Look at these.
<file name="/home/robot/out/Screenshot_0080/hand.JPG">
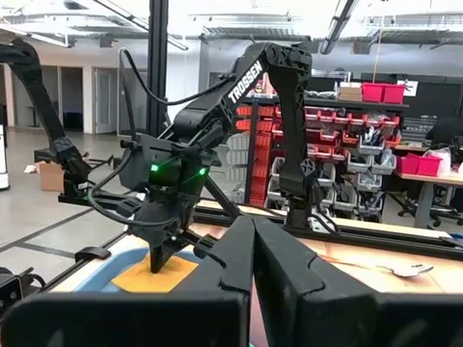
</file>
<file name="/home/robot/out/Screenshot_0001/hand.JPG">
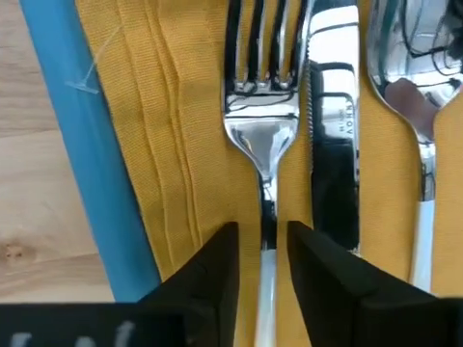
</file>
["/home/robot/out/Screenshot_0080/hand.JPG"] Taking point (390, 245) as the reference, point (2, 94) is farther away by 3.64 meters.
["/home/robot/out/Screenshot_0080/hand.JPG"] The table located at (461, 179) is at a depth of 2.01 meters.
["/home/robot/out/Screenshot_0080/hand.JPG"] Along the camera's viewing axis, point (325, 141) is 2.23 meters out.
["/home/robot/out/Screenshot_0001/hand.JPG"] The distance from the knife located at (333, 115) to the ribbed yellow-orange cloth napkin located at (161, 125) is 0.05 meters.
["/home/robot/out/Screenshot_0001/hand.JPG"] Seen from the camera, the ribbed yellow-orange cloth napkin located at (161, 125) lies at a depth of 0.10 meters.
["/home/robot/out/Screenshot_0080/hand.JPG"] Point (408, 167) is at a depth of 2.10 meters.
